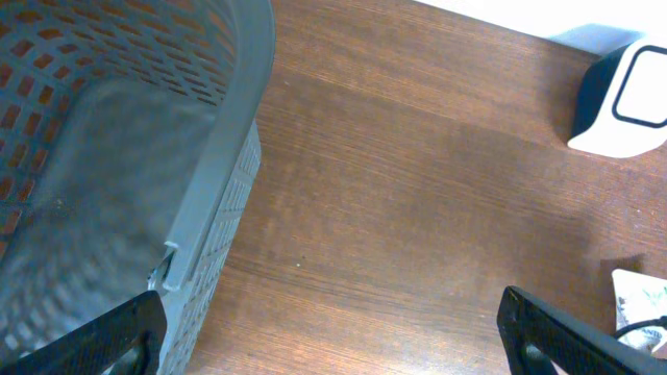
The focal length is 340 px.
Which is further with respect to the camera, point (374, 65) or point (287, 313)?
point (374, 65)

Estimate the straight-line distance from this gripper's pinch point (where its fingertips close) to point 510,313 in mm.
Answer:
48

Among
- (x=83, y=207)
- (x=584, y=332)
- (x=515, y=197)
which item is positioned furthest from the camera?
(x=515, y=197)

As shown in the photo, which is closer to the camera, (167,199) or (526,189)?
(167,199)

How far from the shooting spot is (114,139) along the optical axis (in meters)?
0.413

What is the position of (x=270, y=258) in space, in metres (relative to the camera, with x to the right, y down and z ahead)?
(-0.083, 0.090, 0.431)

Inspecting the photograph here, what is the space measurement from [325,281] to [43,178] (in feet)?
1.172

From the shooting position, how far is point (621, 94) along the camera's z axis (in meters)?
0.393

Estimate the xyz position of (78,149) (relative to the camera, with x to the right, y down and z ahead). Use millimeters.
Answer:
(-312, -47, 407)

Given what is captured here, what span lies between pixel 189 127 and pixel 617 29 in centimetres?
55.2

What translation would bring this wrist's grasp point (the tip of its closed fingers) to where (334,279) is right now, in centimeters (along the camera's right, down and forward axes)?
(-0.1, 8.3, 33.7)

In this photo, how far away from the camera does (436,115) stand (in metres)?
0.457

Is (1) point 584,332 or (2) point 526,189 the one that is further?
(2) point 526,189

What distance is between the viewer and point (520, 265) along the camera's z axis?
0.445 metres

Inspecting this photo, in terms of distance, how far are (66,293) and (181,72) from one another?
29.2 cm

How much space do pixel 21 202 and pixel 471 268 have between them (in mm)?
543

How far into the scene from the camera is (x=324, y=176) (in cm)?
44.3

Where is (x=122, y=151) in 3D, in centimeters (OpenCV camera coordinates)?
(-26.1, -4.5, 41.2)

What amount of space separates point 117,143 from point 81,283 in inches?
6.75

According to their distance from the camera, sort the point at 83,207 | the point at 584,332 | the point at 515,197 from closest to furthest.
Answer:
the point at 584,332, the point at 83,207, the point at 515,197

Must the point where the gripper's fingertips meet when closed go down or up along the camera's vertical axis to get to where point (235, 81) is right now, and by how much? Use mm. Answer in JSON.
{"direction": "up", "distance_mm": 84}

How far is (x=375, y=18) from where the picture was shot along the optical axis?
46.5 centimetres

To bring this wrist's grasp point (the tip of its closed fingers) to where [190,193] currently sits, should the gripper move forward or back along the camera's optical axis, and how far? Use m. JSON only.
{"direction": "forward", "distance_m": 0.062}

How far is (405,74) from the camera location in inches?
18.12

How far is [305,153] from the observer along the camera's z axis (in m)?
0.445

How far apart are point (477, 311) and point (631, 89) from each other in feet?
1.059

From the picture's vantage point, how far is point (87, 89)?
0.407 m
